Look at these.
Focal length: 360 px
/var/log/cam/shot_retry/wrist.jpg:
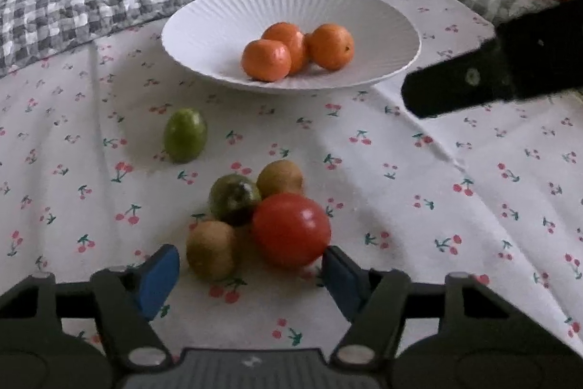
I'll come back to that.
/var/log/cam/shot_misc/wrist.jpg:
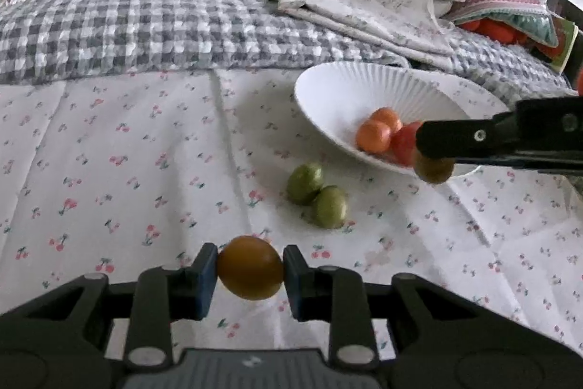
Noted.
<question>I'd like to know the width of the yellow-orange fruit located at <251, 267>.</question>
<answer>2.6 cm</answer>
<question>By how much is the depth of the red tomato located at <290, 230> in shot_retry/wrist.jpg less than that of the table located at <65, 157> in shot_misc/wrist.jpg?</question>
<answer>14.7 cm</answer>
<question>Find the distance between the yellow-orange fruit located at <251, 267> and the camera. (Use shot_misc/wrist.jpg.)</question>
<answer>14.0 cm</answer>
